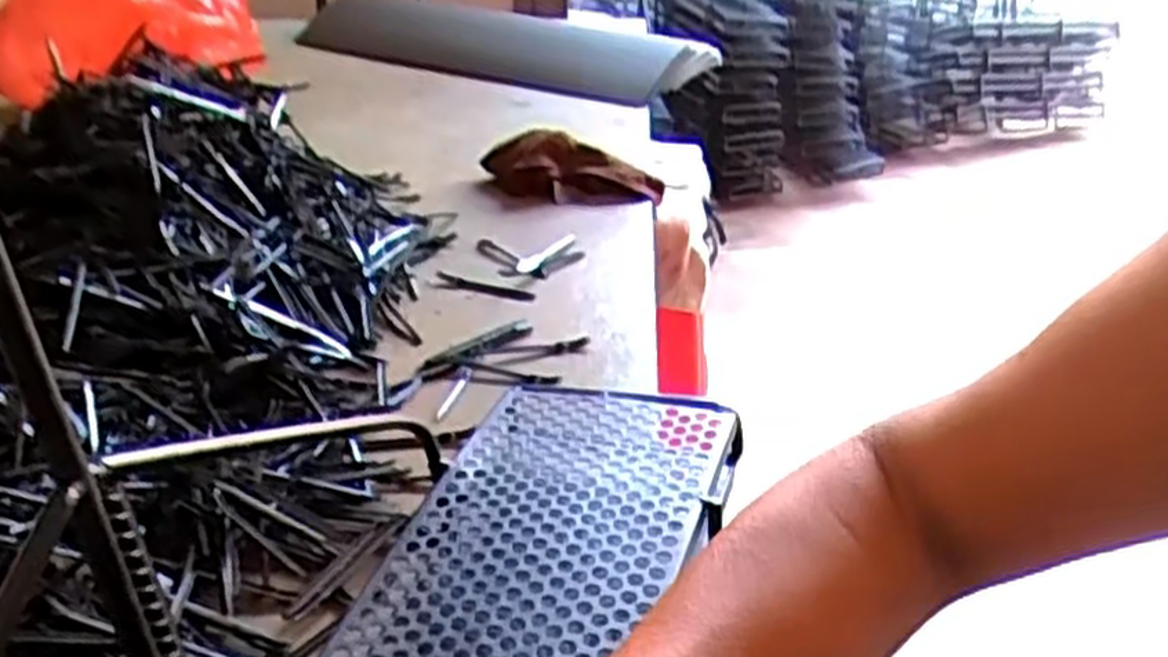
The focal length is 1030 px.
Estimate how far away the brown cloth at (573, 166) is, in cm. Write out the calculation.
Edges: (480, 159), (665, 187)
Physical span: about 19.1 cm
Span in the image = sqrt((665 - 480)^2 + (187 - 159)^2) = 187 px
Depth = focal length * physical span / span in the image = 1030 * 19.1 / 187 = 105.2 cm
